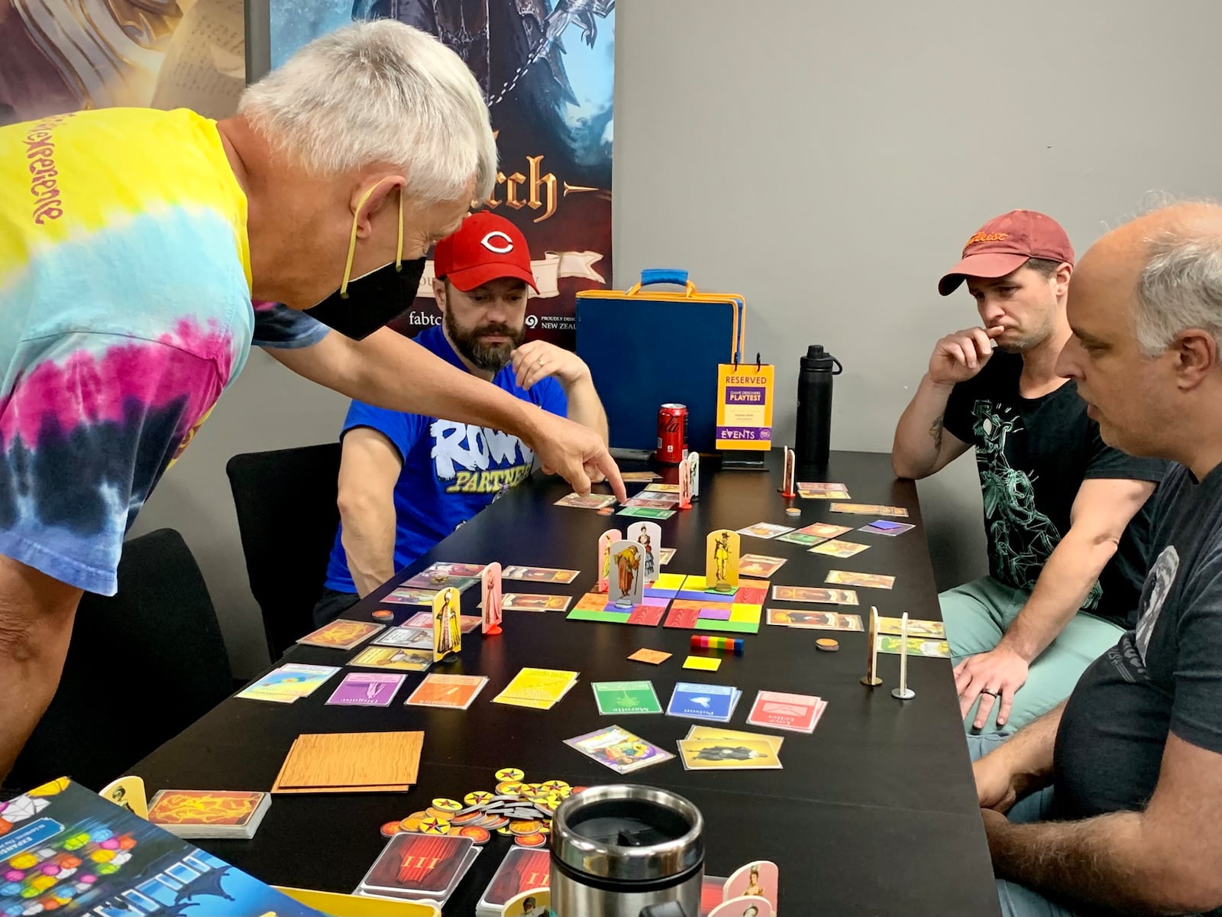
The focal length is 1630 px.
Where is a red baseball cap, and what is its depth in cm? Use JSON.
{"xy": [1008, 247], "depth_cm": 267.6}
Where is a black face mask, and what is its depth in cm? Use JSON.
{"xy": [370, 290], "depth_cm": 182.5}
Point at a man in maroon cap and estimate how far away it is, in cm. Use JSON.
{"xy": [1028, 482], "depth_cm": 267.2}
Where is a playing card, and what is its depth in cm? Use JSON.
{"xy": [619, 750], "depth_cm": 169.9}
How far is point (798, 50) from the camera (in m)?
3.115
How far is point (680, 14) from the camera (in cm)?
315.9
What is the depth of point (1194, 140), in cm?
298.9
